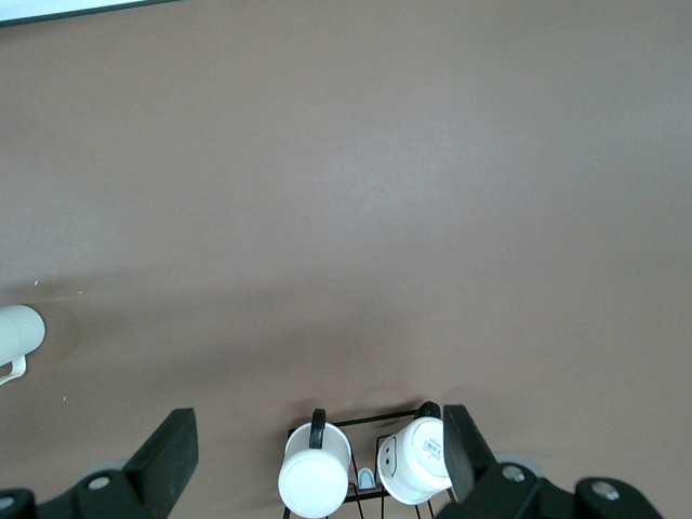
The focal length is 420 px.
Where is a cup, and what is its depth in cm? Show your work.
Pixel: (314, 476)
Endpoints: (284, 457), (347, 471)
Apparent size = √((347 - 284)² + (471 - 457)²) = 65 px
Real size ≈ 8.2 cm
Distance from the camera = focal length × real size / apparent size = 420 × 8.2 / 65 = 53.0 cm
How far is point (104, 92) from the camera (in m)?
0.609
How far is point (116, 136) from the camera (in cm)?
61.5
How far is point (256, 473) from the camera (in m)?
0.673
